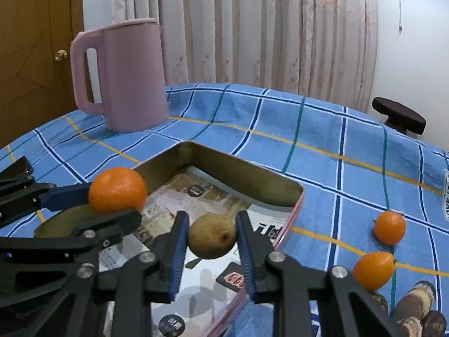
[request] How wide is the small brown fruit at <213, 234> from the gripper's point of view, in meters?
[reply] 0.024 m
[request] Please report the distance between the lens and the large orange at <118, 189>. (in meters)
[reply] 0.139 m
